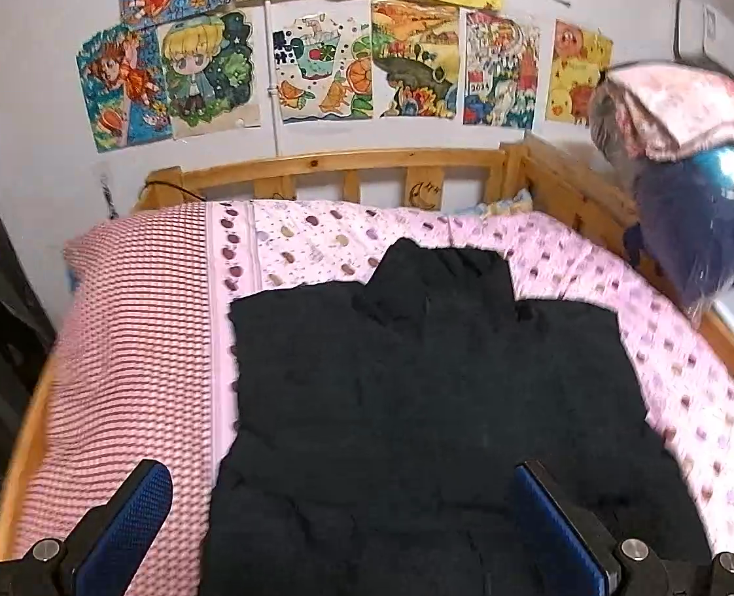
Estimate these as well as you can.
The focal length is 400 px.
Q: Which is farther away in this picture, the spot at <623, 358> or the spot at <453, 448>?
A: I think the spot at <623, 358>.
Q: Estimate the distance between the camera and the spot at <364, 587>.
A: Its depth is about 25.3 centimeters.
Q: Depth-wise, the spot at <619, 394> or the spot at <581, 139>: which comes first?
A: Going with the spot at <619, 394>.
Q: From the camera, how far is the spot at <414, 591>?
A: Roughly 25.3 centimeters from the viewpoint.
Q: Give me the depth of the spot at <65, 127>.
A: 86.8 centimeters from the camera.
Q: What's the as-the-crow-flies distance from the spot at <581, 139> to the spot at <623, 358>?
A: That's roughly 109.6 centimeters.
